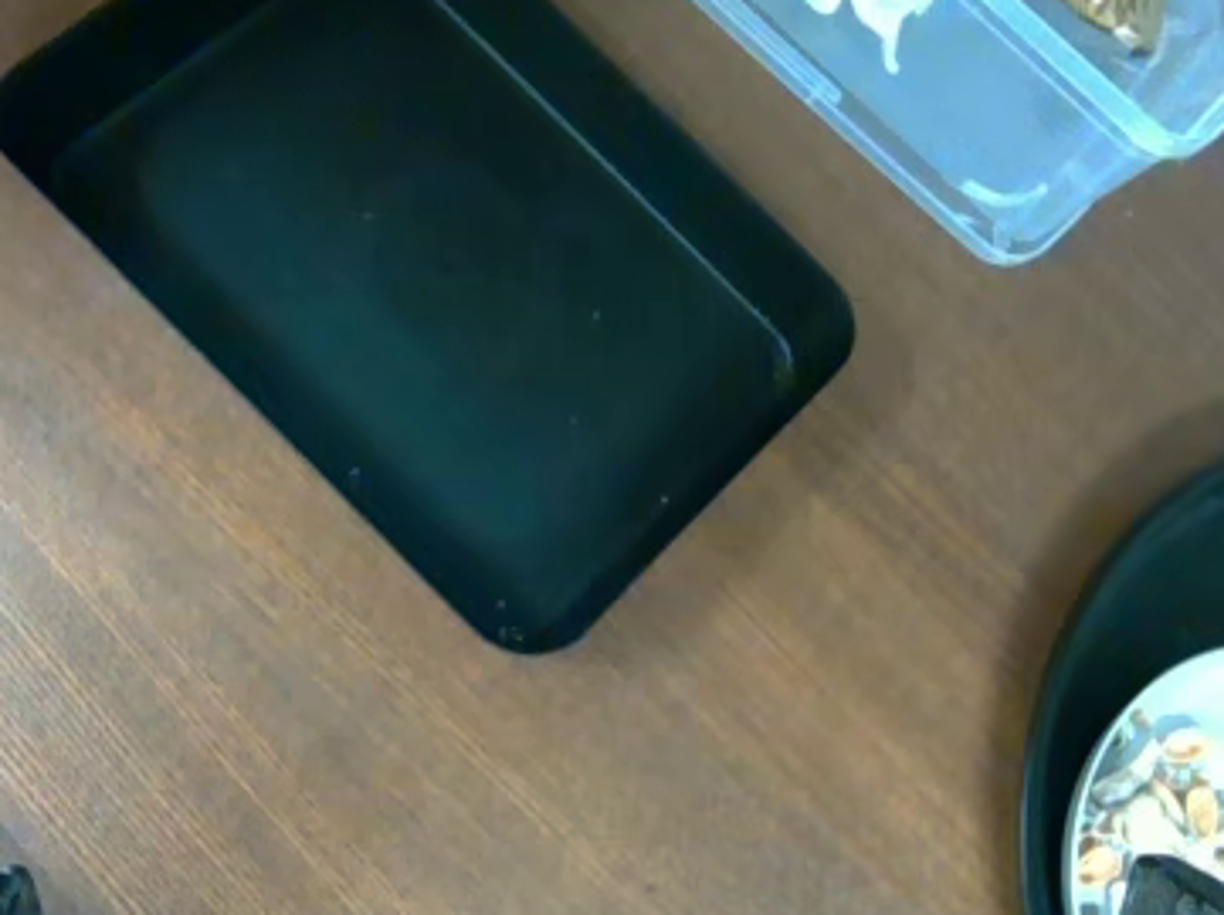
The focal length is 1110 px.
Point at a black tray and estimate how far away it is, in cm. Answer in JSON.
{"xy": [449, 249], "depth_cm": 42.1}
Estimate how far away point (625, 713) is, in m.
0.40
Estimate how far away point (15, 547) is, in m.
0.37
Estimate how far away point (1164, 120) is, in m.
0.42
